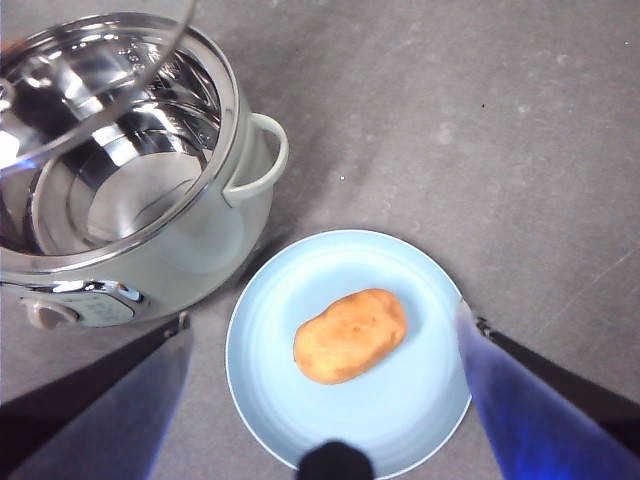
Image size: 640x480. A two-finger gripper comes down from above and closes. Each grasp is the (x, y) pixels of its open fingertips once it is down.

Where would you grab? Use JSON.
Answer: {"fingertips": [[326, 300], [381, 380]]}

